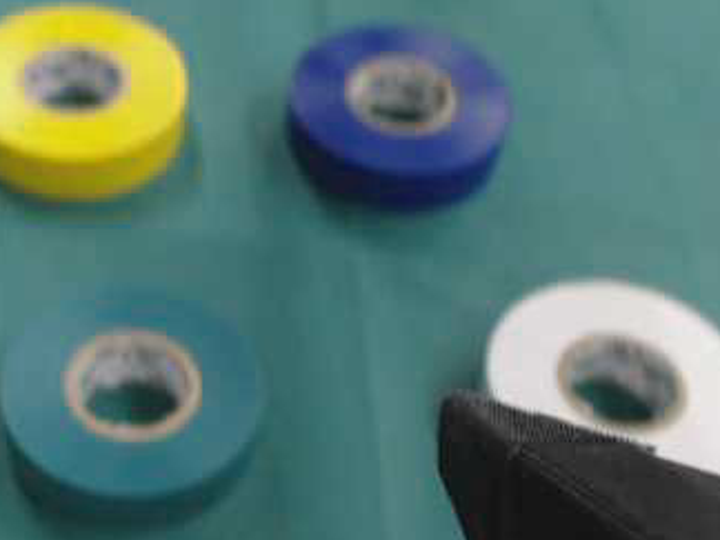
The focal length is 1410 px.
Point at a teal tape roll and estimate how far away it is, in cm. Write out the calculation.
Position in the image: (130, 392)
Endpoints: (3, 405), (263, 405)
Size in pixels = 263 − 3 = 260 px
Actual size ≈ 7.1 cm
Distance from the camera = focal length × actual size / size in pixels = 1410 × 7.1 / 260 = 38.5 cm
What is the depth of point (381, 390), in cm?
41.5
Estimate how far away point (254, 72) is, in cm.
50.1
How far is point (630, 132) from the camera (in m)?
0.495
